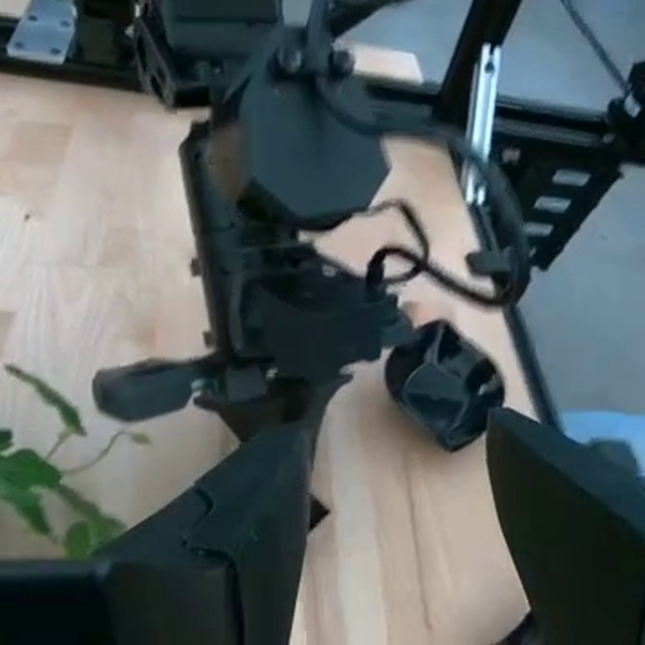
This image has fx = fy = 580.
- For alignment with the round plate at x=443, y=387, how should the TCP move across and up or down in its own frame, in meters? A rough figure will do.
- Right by 0.06 meters; down by 0.12 meters
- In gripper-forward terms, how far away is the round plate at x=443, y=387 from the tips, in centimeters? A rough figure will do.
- 26 centimeters
